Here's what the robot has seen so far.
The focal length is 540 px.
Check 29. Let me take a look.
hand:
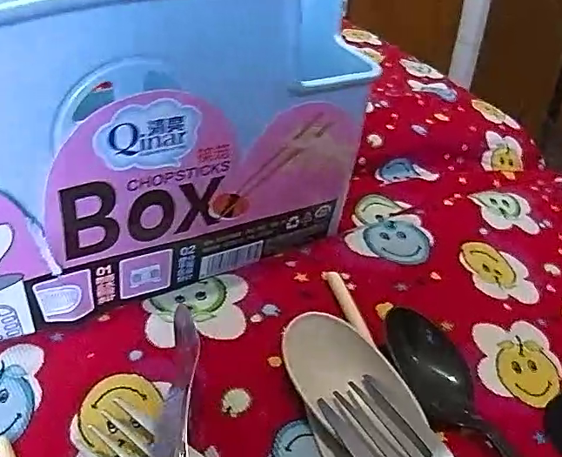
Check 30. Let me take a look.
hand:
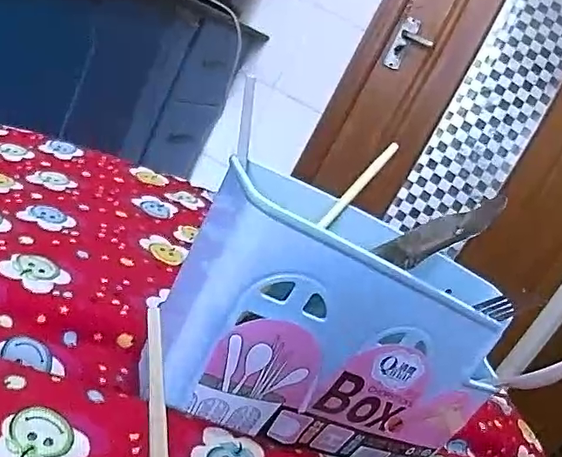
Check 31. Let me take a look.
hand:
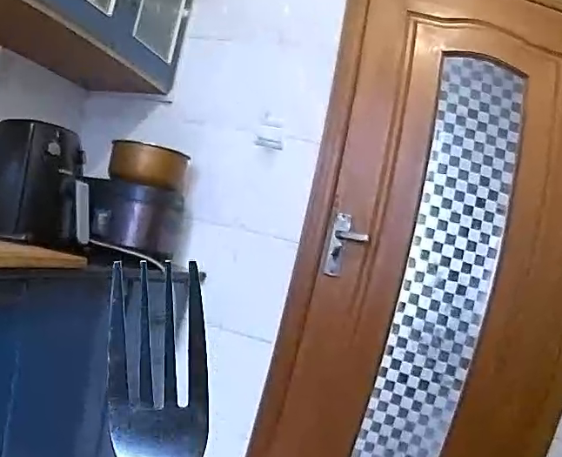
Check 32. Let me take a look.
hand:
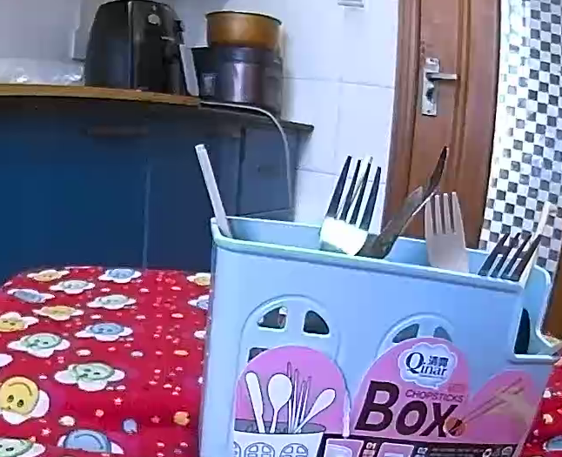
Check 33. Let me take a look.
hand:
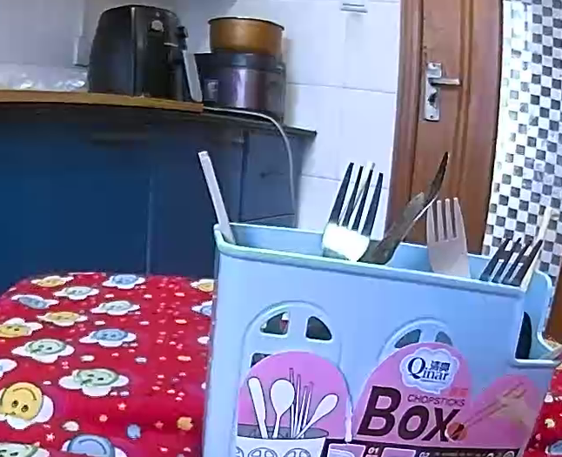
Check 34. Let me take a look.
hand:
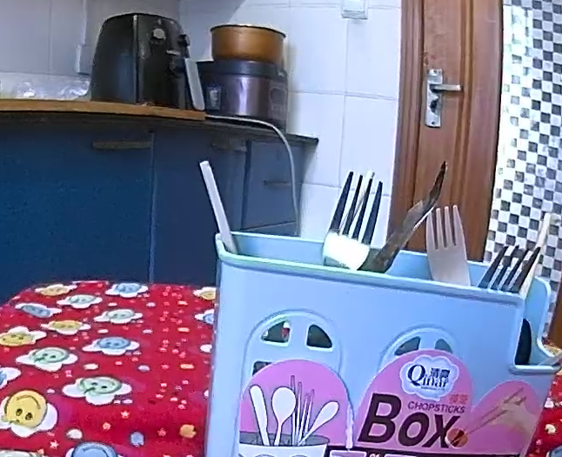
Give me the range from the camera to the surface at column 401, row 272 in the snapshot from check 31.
149.0 cm.
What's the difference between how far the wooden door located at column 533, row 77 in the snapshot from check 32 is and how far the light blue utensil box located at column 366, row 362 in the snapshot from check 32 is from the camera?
119.7 cm.
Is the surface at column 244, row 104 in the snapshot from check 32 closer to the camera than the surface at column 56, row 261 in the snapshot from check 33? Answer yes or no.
No.
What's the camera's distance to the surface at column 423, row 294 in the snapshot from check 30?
23.2 cm.
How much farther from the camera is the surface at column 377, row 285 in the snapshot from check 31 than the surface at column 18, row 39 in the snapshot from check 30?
76.1 cm.
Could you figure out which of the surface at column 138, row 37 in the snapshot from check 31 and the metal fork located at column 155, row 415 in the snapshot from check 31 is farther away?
The surface at column 138, row 37 in the snapshot from check 31.
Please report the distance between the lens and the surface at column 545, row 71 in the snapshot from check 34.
142.2 cm.
